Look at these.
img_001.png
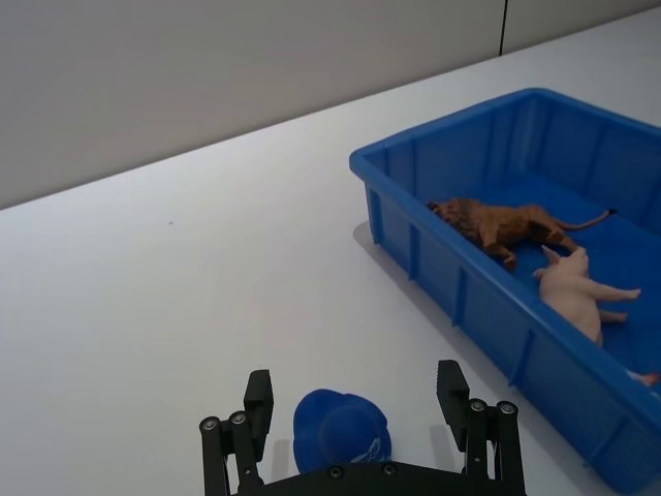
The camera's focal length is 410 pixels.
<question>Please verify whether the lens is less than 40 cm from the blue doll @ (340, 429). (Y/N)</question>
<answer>Y</answer>
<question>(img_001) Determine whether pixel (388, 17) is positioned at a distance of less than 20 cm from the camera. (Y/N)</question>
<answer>N</answer>
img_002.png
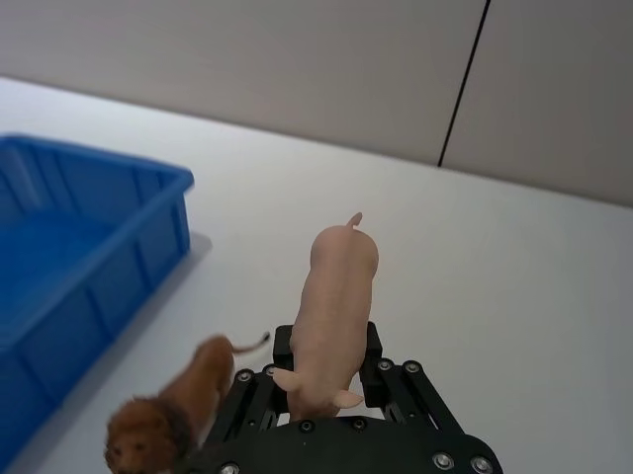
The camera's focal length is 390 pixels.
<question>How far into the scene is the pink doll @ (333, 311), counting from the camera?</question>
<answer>15.0 cm</answer>
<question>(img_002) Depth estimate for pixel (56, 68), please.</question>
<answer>58.7 cm</answer>
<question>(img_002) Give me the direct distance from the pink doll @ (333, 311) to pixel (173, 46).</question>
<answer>49.7 cm</answer>
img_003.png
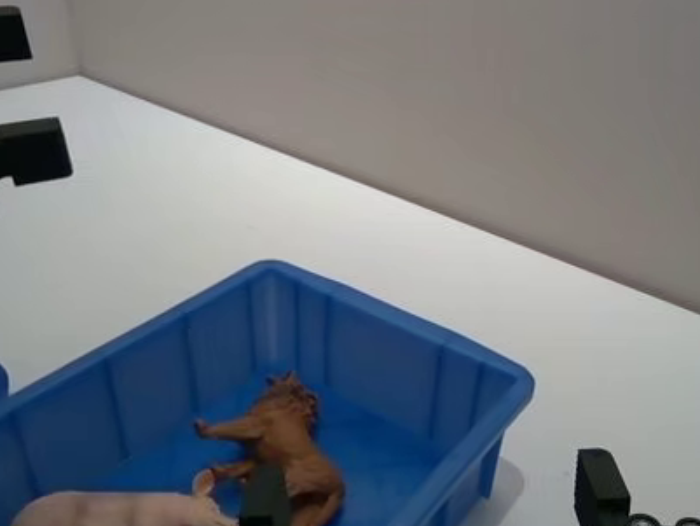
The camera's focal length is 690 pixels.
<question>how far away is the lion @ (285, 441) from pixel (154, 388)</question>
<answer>7.2 cm</answer>
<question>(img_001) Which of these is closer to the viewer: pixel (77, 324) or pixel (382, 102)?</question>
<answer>pixel (77, 324)</answer>
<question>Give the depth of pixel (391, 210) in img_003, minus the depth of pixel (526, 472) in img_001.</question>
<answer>45.4 cm</answer>
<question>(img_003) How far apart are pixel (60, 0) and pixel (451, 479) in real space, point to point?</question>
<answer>83.7 cm</answer>
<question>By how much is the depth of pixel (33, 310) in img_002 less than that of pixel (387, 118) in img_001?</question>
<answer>27.8 cm</answer>
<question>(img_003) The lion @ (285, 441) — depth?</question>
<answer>34.5 cm</answer>
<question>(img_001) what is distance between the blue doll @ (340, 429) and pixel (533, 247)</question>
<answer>18.9 cm</answer>
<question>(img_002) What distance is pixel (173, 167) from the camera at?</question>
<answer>30.6 cm</answer>
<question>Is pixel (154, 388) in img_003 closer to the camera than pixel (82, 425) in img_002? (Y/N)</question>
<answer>N</answer>
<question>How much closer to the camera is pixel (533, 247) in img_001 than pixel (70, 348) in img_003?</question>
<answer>16.7 cm</answer>
